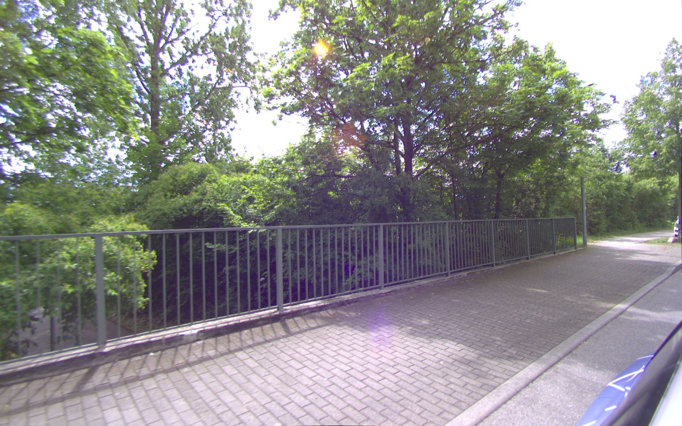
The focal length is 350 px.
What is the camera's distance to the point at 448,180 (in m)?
11.1

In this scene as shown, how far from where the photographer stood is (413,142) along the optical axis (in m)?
10.3

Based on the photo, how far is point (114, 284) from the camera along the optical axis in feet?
56.0

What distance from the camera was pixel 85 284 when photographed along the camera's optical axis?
17.4m

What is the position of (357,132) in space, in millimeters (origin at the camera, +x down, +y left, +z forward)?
(-1583, -449, 7596)

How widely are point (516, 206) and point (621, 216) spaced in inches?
644

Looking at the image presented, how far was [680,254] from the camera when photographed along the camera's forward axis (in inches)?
409

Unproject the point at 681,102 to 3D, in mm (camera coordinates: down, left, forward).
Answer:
(-4142, -13862, 14179)

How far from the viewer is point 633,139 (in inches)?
653

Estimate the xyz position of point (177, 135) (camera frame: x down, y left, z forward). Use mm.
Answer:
(-3276, 7377, 16342)

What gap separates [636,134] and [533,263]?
1310 centimetres

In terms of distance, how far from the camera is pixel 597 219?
67.8 ft

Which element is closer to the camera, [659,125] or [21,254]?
[21,254]

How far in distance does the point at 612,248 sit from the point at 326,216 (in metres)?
10.1

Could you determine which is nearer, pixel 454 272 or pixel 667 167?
pixel 454 272

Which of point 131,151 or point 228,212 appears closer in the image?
point 228,212

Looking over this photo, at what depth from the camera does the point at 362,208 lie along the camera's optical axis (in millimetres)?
9440

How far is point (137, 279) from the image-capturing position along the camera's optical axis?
14.4 meters

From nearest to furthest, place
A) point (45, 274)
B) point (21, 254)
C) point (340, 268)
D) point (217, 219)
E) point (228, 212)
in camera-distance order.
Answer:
1. point (45, 274)
2. point (21, 254)
3. point (228, 212)
4. point (340, 268)
5. point (217, 219)

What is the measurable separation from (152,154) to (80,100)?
1176 centimetres

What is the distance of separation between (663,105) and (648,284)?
1313cm

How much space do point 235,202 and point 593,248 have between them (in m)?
12.1

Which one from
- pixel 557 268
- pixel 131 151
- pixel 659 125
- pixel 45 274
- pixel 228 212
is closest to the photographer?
pixel 45 274
